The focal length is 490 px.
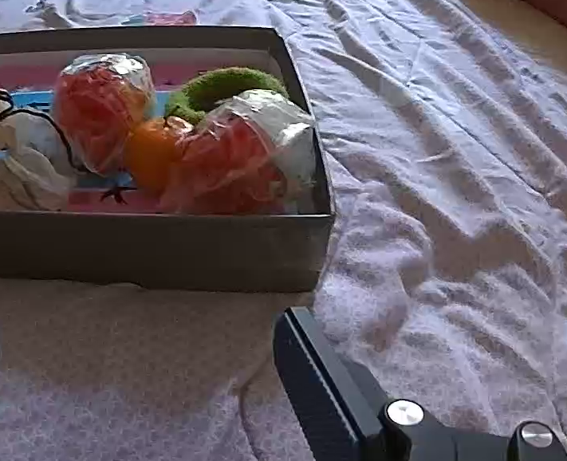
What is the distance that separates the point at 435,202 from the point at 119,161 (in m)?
0.16

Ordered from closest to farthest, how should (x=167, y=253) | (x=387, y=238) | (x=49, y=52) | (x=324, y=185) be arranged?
(x=167, y=253) < (x=324, y=185) < (x=387, y=238) < (x=49, y=52)

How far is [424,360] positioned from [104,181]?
169 mm

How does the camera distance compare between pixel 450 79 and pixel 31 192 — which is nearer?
pixel 31 192

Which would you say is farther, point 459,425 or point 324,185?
point 324,185

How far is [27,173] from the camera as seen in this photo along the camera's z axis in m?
0.18

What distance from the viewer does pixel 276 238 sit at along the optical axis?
181 millimetres

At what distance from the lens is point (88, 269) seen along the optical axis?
7.05 inches

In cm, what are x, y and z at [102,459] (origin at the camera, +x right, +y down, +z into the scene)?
(-5.0, 7.1, 13.0)

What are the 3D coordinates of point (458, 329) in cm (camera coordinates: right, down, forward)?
(7.4, 4.0, 19.1)

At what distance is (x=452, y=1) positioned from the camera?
528mm

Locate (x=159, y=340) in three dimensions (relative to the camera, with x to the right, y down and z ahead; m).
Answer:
(-0.043, 0.040, 0.168)

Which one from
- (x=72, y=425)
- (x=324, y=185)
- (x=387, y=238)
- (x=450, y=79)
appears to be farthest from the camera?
(x=450, y=79)

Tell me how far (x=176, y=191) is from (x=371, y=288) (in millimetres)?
88

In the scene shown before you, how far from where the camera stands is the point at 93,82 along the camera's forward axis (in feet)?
0.69

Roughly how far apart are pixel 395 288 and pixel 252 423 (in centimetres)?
8.4

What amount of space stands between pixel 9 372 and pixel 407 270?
164 mm

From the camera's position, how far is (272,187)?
0.611ft

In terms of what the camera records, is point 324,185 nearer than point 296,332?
No

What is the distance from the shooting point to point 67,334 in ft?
0.53

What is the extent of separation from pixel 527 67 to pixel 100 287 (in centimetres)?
44.7

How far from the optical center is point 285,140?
7.38 inches

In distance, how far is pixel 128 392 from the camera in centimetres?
14.9
